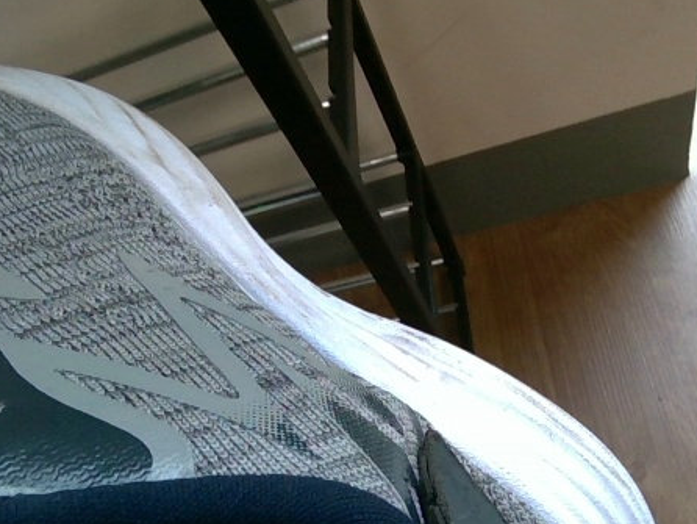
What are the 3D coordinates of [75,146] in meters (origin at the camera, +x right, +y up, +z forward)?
(-0.067, 0.028, 0.156)

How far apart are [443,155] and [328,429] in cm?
50.4

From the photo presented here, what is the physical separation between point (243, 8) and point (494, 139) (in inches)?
13.71

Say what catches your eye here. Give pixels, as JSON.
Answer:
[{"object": "grey skirting", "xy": [561, 165]}]

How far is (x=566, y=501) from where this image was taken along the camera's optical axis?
0.109 m

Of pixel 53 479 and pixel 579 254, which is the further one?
pixel 579 254

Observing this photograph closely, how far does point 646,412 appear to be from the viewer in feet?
1.729

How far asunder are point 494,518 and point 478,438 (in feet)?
0.142

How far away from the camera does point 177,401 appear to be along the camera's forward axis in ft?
0.264

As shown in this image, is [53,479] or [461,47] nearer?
[53,479]

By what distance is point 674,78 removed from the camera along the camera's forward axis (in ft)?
1.691

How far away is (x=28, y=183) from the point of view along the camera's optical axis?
0.453 ft

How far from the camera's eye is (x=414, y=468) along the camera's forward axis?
8.3cm

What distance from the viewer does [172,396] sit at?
8.1 centimetres

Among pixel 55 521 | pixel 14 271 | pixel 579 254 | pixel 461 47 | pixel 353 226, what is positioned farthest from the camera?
pixel 579 254

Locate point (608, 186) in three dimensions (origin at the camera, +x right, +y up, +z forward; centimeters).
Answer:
(25.0, 7.2, 60.1)

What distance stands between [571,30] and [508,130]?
9.6 cm

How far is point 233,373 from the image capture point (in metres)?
0.088
